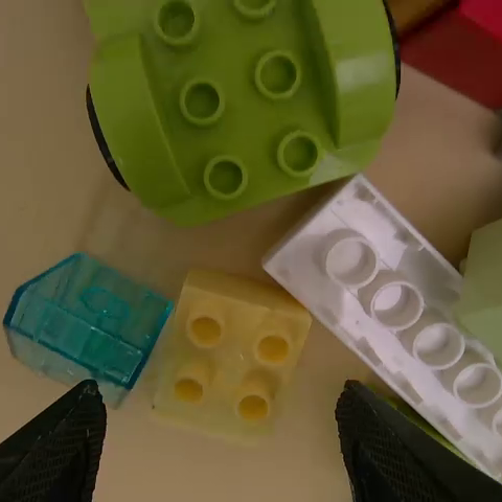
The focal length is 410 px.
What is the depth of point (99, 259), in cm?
11.8
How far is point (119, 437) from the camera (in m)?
0.133
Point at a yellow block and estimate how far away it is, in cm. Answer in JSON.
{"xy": [225, 358], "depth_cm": 10.2}
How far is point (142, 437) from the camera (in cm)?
13.2
